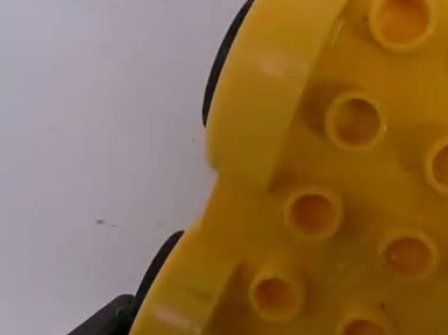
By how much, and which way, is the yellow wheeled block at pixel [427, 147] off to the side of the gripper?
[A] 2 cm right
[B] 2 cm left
A

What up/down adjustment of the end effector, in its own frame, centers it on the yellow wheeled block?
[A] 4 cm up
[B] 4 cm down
A

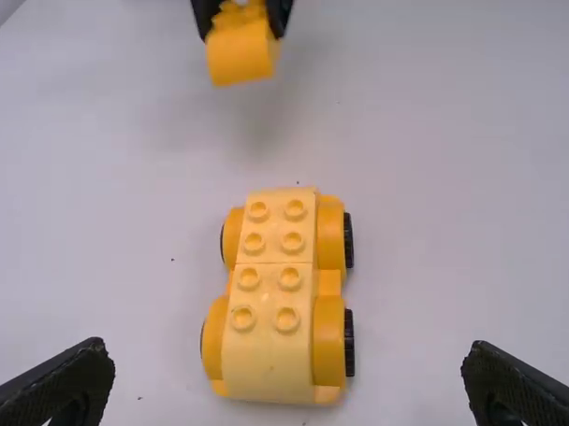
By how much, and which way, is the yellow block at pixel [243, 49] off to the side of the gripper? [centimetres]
2 cm left

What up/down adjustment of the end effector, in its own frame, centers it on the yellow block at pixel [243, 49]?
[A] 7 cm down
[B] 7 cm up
B

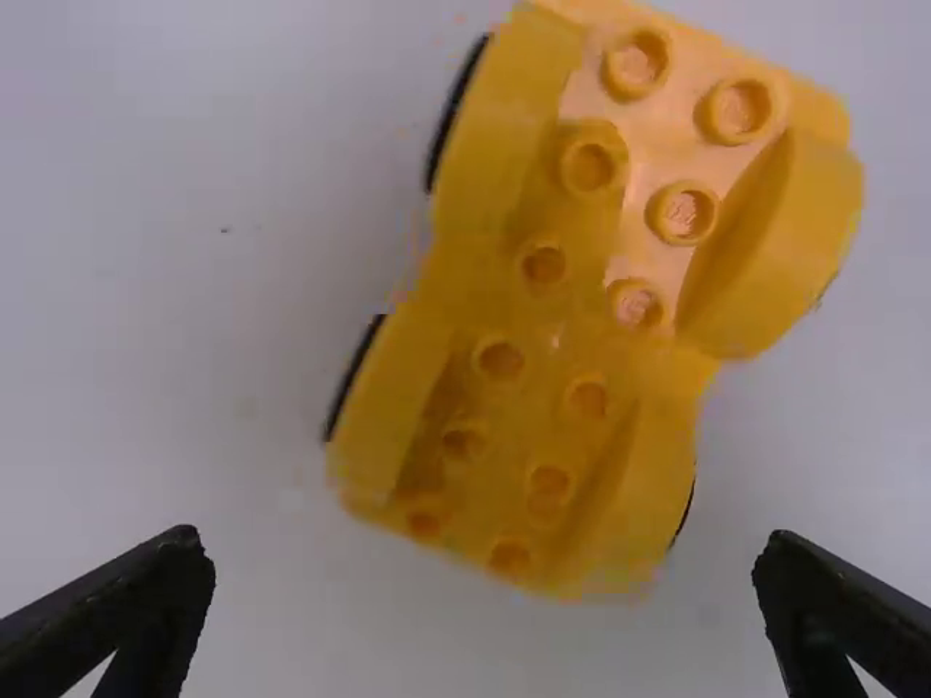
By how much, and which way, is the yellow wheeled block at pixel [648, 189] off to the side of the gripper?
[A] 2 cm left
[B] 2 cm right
B

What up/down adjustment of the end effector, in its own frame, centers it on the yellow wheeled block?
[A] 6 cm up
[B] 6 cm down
A

